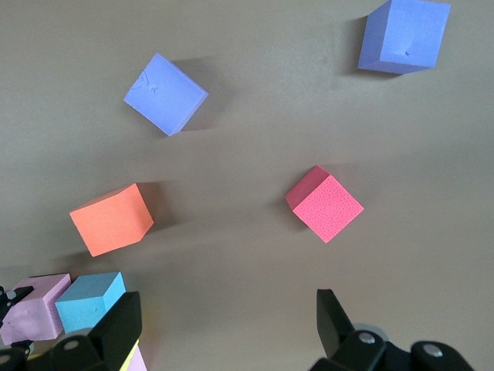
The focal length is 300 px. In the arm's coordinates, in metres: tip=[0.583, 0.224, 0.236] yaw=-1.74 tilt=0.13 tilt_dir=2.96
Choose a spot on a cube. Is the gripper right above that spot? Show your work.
Cube: pixel (404, 32)
Spot straight below the gripper: (239, 187)
Error right in the image ≈ 0.171 m
Error up in the image ≈ 0.174 m
Image right, in the arm's axes = (cos(yaw), sin(yaw)) = (cos(-1.74), sin(-1.74)) = (-0.168, -0.986)
Image up, in the arm's axes = (-sin(yaw), cos(yaw)) = (0.986, -0.168)
Move = error right · image right + error up · image up = 0.171 · (-0.168, -0.986) + 0.174 · (0.986, -0.168) = (0.143, -0.198) m
New position = tip + move = (0.583, 0.224) + (0.143, -0.198) = (0.726, 0.026) m
Length of the move = √(0.143² + (-0.198)²) = 0.244 m
Lined up (within 0.02 m)? 0.244 ≥ 0.02, so no
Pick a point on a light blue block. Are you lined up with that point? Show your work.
Light blue block: pixel (93, 294)
Spot straight below the gripper: (239, 187)
Error right in the image ≈ -0.185 m
Error up in the image ≈ -0.125 m
Image right, in the arm's axes = (cos(yaw), sin(yaw)) = (cos(-1.74), sin(-1.74)) = (-0.168, -0.986)
Image up, in the arm's axes = (-sin(yaw), cos(yaw)) = (0.986, -0.168)
Move = error right · image right + error up · image up = -0.185 · (-0.168, -0.986) + (-0.125) · (0.986, -0.168) = (-0.092, 0.203) m
New position = tip + move = (0.583, 0.224) + (-0.092, 0.203) = (0.491, 0.427) m
Length of the move = √((-0.092)² + 0.203²) = 0.223 m
Lined up (within 0.02 m)? 0.223 ≥ 0.02, so no
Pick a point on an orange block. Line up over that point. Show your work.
Orange block: pixel (116, 219)
Spot straight below the gripper: (239, 187)
Error right in the image ≈ -0.140 m
Error up in the image ≈ -0.022 m
Image right, in the arm's axes = (cos(yaw), sin(yaw)) = (cos(-1.74), sin(-1.74)) = (-0.168, -0.986)
Image up, in the arm's axes = (-sin(yaw), cos(yaw)) = (0.986, -0.168)
Move = error right · image right + error up · image up = -0.140 · (-0.168, -0.986) + (-0.022) · (0.986, -0.168) = (0.002, 0.142) m
New position = tip + move = (0.583, 0.224) + (0.002, 0.142) = (0.585, 0.366) m
Length of the move = √(0.002² + 0.142²) = 0.142 m
Already lined up (within 0.02 m)? 0.142 ≥ 0.02, so no
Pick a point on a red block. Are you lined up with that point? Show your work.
Red block: pixel (318, 200)
Spot straight below the gripper: (239, 187)
Error right in the image ≈ 0.093 m
Error up in the image ≈ -0.001 m
Image right, in the arm's axes = (cos(yaw), sin(yaw)) = (cos(-1.74), sin(-1.74)) = (-0.168, -0.986)
Image up, in the arm's axes = (-sin(yaw), cos(yaw)) = (0.986, -0.168)
Move = error right · image right + error up · image up = 0.093 · (-0.168, -0.986) + (-0.001) · (0.986, -0.168) = (-0.017, -0.092) m
New position = tip + move = (0.583, 0.224) + (-0.017, -0.092) = (0.566, 0.132) m
Length of the move = √((-0.017)² + (-0.092)²) = 0.094 m
Lined up (within 0.02 m)? 0.094 ≥ 0.02, so no
